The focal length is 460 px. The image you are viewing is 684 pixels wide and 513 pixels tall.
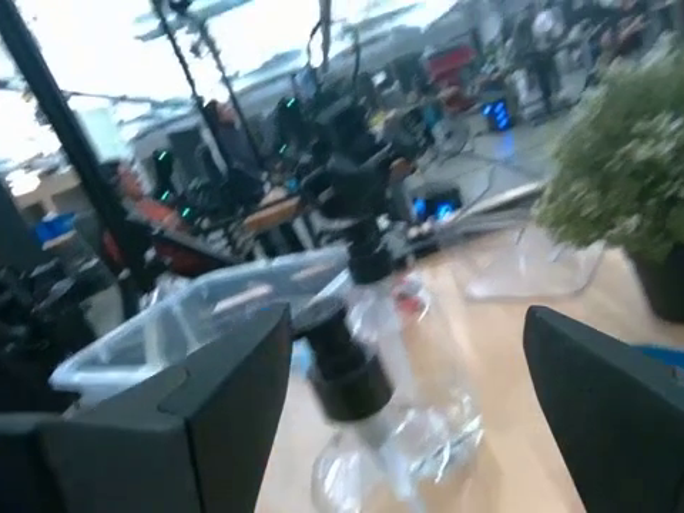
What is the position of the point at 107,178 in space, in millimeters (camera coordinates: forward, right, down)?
(722, -358, -119)

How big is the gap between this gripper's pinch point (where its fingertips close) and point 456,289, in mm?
434

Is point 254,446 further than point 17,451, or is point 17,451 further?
point 254,446

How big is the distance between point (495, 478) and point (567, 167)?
0.758 ft

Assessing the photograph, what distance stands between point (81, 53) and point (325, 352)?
163.51 inches

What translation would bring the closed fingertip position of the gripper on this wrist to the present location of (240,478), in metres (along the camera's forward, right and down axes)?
(-0.032, -0.033, 0.019)

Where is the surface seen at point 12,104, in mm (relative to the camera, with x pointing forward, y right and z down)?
(3641, -2526, -1165)

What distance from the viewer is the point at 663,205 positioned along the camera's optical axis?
31.8cm

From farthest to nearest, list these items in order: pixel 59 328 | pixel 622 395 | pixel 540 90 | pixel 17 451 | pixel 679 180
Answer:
pixel 540 90 → pixel 59 328 → pixel 679 180 → pixel 622 395 → pixel 17 451

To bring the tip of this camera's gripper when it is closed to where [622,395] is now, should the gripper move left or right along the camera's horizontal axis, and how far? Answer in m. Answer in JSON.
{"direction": "right", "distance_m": 0.029}

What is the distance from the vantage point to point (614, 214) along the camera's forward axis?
33.3cm

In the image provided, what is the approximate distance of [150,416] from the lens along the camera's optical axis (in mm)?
60

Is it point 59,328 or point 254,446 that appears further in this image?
point 59,328

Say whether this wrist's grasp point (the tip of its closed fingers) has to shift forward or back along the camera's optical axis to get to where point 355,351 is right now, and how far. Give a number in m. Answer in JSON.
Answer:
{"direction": "forward", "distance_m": 0.061}

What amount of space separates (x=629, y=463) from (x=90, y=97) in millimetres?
4204

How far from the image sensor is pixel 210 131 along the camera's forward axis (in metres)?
2.299

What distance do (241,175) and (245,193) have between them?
0.089 metres

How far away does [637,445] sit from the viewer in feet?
0.224

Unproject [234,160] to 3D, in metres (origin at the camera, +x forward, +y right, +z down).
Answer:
(2.273, -0.521, -0.469)

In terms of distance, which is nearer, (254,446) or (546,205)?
(254,446)

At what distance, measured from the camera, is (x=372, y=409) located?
6.92 inches

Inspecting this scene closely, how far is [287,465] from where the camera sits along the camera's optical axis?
375 millimetres

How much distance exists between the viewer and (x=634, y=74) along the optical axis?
328 millimetres

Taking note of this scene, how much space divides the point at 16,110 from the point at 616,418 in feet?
14.924

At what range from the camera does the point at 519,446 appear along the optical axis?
295 mm

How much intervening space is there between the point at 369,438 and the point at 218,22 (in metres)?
3.914

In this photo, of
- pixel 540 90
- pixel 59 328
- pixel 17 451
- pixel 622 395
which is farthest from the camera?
pixel 540 90
